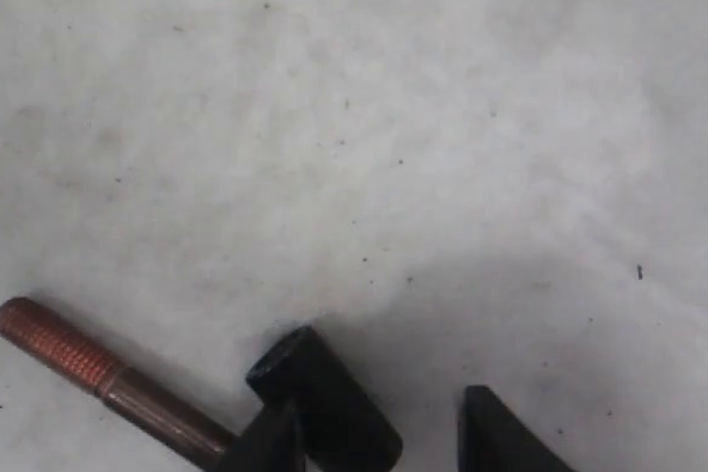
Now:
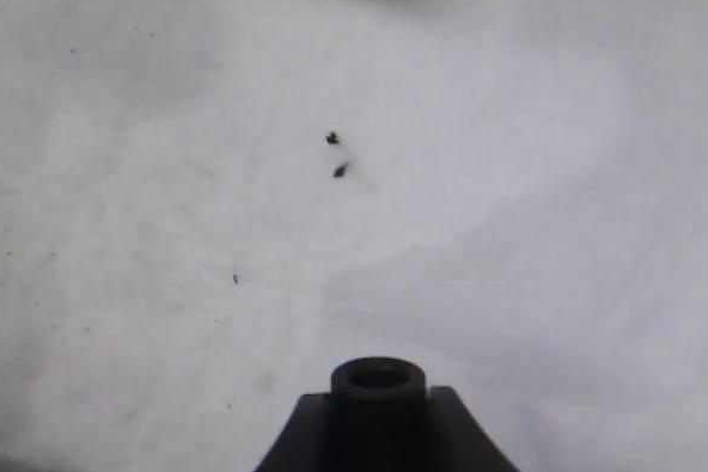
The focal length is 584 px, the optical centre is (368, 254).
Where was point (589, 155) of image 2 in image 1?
out of view
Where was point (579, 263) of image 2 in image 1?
out of view
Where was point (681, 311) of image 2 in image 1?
out of view
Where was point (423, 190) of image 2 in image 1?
out of view
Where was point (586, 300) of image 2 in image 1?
out of view
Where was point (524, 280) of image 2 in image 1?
out of view
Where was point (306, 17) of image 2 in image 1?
out of view
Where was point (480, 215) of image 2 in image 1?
out of view
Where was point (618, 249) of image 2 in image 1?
out of view
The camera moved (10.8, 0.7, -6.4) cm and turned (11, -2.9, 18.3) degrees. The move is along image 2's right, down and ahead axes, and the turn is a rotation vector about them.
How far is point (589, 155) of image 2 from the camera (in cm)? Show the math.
Match in image 1: out of view, so can't triangulate
Estimated depth: about 18.2 cm
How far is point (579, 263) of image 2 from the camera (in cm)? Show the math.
Match in image 1: out of view, so can't triangulate
Estimated depth: about 18.6 cm
